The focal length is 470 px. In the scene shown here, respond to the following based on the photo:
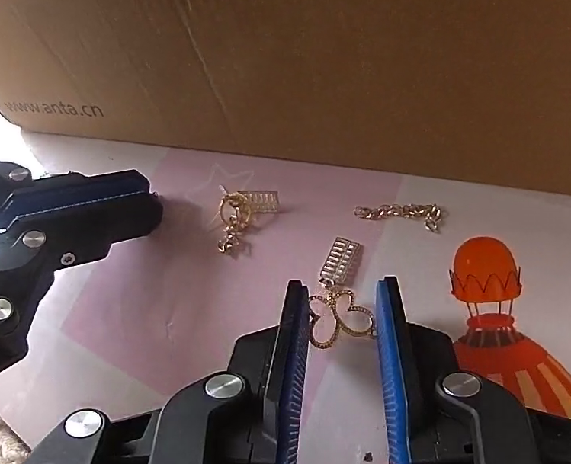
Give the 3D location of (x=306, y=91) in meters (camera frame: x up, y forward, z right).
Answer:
(0.044, 0.142, 0.006)

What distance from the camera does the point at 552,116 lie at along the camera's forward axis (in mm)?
113

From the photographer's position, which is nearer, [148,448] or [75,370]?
[148,448]

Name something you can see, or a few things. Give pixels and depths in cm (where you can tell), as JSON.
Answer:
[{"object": "short rhinestone bar", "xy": [340, 260], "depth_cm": 15.9}, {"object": "torn brown cardboard box", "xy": [412, 17], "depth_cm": 10.1}, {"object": "gold chain length", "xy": [402, 211]}, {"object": "gold butterfly-shaped charm", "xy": [340, 322], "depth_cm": 14.8}, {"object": "pink table mat", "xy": [123, 292], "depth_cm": 18.2}]

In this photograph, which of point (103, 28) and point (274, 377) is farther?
point (103, 28)

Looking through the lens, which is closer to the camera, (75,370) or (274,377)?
(274,377)

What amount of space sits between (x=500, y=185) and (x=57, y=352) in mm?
185

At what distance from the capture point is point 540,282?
0.132m

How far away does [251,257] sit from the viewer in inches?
6.76

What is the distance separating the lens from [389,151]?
15.7 centimetres

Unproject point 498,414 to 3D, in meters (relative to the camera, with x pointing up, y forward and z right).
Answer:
(-0.033, 0.071, 0.036)

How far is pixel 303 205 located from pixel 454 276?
62 mm

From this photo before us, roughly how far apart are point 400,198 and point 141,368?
0.113 m

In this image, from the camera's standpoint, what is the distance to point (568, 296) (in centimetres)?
12.7

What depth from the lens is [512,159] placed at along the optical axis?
13.7cm

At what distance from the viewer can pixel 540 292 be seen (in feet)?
0.430

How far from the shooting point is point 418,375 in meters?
0.089

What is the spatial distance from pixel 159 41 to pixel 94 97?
0.216 feet
